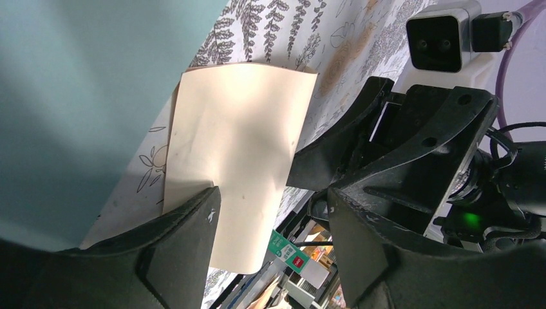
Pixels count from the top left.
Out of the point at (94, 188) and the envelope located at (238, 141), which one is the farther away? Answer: The envelope located at (238, 141)
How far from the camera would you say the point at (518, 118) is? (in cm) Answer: 51.0 cm
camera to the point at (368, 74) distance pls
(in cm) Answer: 31.6 cm
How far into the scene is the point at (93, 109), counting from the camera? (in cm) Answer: 6.9 cm
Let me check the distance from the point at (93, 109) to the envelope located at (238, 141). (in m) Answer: 0.069 m
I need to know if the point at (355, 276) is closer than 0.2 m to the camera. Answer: Yes
